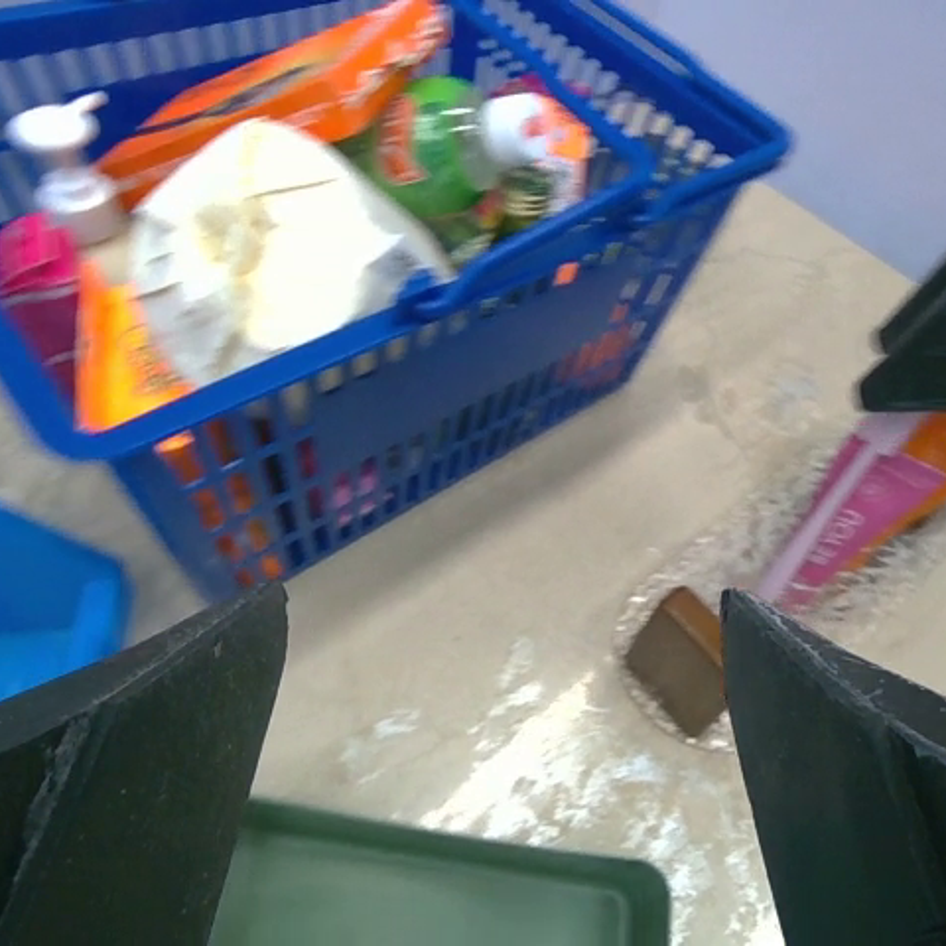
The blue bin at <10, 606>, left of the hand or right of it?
left
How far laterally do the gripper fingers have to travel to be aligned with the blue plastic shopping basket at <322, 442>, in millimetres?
left: 89 mm
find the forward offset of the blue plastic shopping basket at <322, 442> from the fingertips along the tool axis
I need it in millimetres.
approximately 161 mm
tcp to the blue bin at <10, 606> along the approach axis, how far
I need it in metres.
approximately 0.122 m
